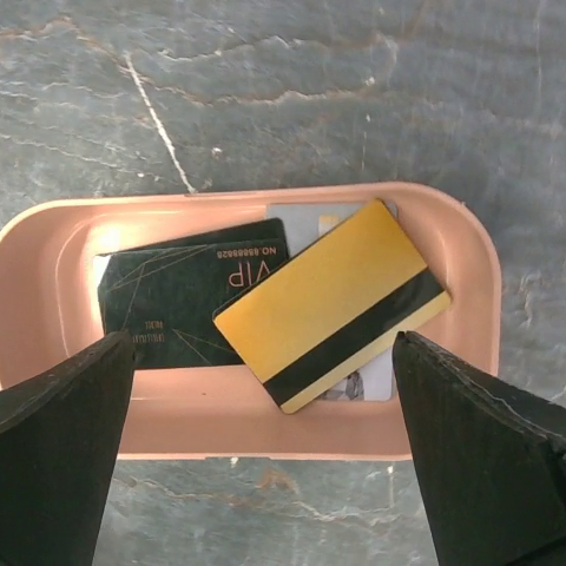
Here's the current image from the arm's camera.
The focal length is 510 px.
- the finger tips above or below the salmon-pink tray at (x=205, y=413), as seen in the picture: Above.
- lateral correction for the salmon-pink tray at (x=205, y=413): Left.
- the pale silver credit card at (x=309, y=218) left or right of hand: Right.
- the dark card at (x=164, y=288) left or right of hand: Left.
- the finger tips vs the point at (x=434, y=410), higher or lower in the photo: Higher.
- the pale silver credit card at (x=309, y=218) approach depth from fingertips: 73 millimetres.
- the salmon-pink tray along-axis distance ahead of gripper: 18 millimetres.
